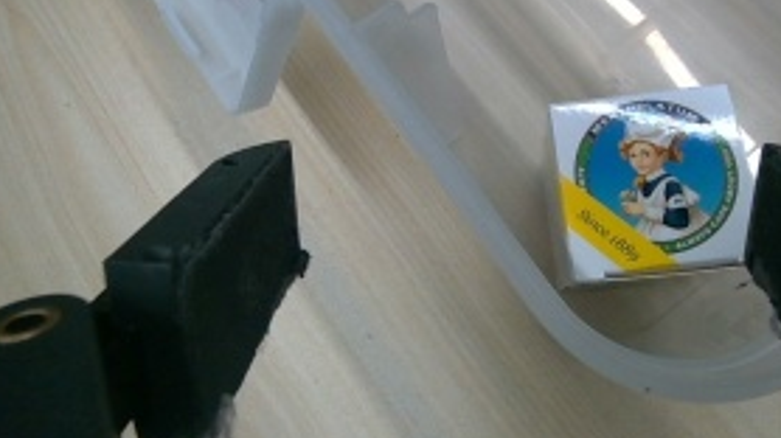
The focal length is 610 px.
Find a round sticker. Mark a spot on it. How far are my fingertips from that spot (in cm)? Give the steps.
Where the fingertips would meet: pixel (516, 175), depth ~ 11.2 cm
Round sticker: pixel (655, 167), depth ~ 14.7 cm
Forward = object depth - fingertip depth = 14.7 - 11.2 = 3.5 cm
Right of the fingertips ~ 3.6 cm
Down from the fingertips ~ 0.0 cm
Distance = sqrt(forward**2 + right**2 + down**2) = sqrt(3.5**2 + 3.6**2 + 0.0**2) = 5.0 cm
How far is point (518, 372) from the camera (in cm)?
19.8
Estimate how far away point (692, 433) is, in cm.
18.9
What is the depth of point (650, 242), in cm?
14.2
